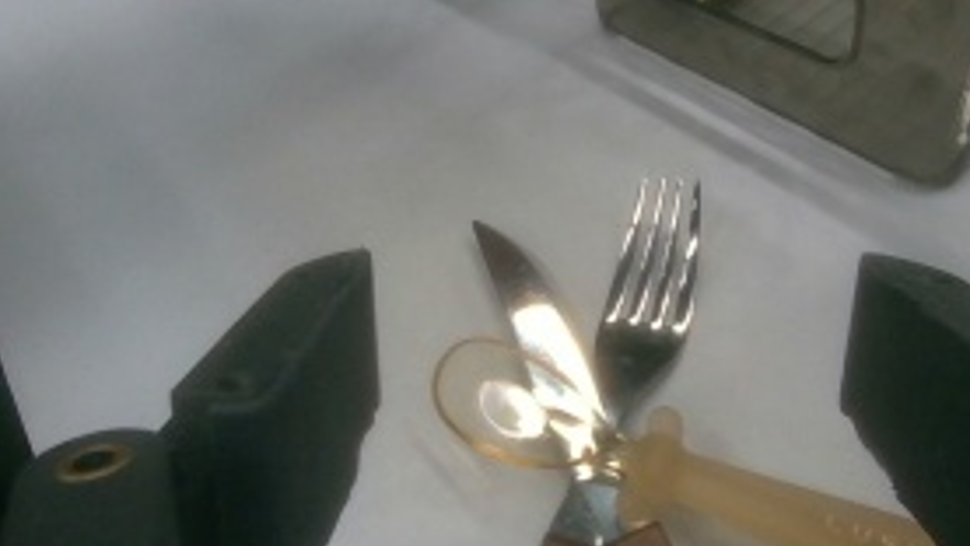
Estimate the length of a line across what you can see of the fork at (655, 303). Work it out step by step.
True span: about 2.4 cm
Edge pixels: (612, 291), (693, 314)
Apparent span = sqrt((693 - 612)^2 + (314 - 291)^2) = 84 px
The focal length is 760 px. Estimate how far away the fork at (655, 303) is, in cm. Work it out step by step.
Depth = focal length * true span / apparent span = 760 * 2.4 / 84 = 21.7 cm
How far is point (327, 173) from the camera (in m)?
0.279
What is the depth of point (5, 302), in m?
0.263
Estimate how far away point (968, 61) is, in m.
0.192
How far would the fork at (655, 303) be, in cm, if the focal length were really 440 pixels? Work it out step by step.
Depth = focal length * true span / apparent span = 440 * 2.4 / 84 = 12.6 cm
